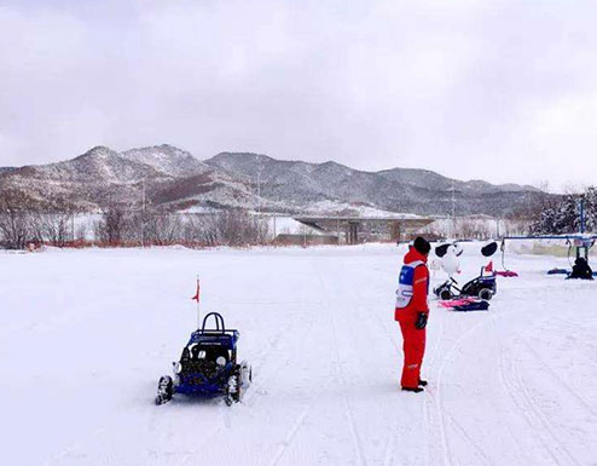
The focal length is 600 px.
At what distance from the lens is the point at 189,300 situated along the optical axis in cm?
1830

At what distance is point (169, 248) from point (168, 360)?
5999cm

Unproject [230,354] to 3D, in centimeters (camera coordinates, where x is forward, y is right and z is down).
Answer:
(864, -99, 176)

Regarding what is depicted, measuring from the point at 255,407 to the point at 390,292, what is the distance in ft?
48.3

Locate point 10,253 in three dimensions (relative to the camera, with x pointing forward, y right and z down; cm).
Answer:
(5187, -2459, 180)

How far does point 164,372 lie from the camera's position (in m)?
9.08

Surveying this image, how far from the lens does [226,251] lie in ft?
233

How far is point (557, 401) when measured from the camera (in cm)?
728

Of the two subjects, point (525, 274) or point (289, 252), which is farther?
point (289, 252)

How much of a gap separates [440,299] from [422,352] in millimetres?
11778

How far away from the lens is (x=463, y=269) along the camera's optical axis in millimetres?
36412

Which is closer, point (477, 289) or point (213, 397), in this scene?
point (213, 397)

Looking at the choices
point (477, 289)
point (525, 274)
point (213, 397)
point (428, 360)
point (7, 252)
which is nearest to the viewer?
point (213, 397)

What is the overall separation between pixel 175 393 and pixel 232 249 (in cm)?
6669

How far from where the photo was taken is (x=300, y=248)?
79720mm

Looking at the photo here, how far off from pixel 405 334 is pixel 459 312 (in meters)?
8.91

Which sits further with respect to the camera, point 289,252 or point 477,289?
point 289,252

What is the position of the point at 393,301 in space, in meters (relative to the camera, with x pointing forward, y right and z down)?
(18.40, 2.96, 2.15)

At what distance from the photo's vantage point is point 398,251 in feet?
235

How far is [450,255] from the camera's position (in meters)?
21.6

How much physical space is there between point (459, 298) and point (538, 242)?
47316 millimetres

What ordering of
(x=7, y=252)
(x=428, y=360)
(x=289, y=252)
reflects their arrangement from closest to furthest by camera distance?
1. (x=428, y=360)
2. (x=7, y=252)
3. (x=289, y=252)

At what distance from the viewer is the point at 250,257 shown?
5382 cm
